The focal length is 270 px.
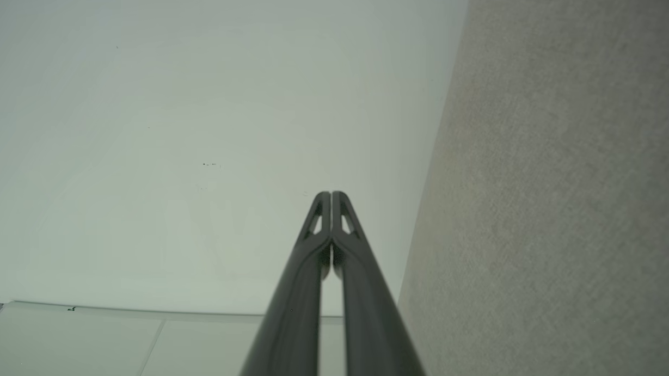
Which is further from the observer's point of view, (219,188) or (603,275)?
(219,188)

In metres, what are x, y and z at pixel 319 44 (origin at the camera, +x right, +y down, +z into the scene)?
(-0.031, -0.287, 0.522)

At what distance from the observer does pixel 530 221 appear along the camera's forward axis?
0.618 feet

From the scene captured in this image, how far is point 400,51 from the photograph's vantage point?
524 millimetres

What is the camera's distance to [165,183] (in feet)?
2.43

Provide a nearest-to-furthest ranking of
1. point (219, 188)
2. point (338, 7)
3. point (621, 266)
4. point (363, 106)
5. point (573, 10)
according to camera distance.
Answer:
1. point (621, 266)
2. point (573, 10)
3. point (338, 7)
4. point (363, 106)
5. point (219, 188)

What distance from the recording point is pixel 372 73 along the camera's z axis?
0.55m

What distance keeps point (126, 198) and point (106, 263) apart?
1.223 ft

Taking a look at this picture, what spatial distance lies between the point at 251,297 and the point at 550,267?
3.480 feet

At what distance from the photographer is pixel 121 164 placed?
71.0 cm

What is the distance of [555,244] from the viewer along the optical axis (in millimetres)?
167

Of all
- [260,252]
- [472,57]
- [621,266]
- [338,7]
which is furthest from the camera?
[260,252]

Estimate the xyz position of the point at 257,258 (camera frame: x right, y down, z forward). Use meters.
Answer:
(-0.263, 0.240, 0.903)

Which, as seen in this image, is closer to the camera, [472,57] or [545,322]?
[545,322]

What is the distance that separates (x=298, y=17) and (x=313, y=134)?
0.792 ft

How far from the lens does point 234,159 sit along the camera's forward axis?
0.69m

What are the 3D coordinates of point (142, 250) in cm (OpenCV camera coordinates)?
(-67.5, 21.9, 90.7)

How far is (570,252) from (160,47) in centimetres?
72.2

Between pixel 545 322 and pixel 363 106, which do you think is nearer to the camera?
pixel 545 322

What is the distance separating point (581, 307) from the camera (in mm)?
149

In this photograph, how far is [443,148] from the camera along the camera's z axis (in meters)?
0.34

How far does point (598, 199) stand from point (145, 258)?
3.832 feet

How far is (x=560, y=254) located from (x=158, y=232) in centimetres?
100.4
